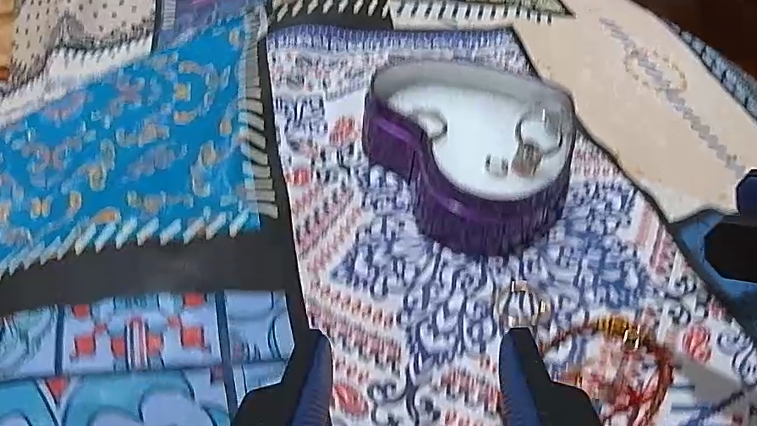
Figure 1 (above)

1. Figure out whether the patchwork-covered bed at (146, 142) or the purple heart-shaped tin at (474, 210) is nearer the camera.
the purple heart-shaped tin
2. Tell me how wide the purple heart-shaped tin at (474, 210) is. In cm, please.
9.6 centimeters
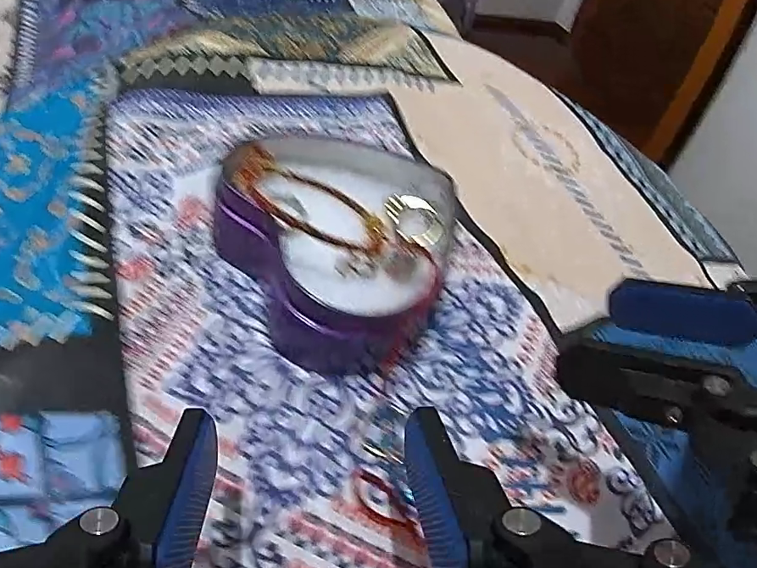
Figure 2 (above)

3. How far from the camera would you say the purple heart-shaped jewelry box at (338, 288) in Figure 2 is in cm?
18.0 centimeters
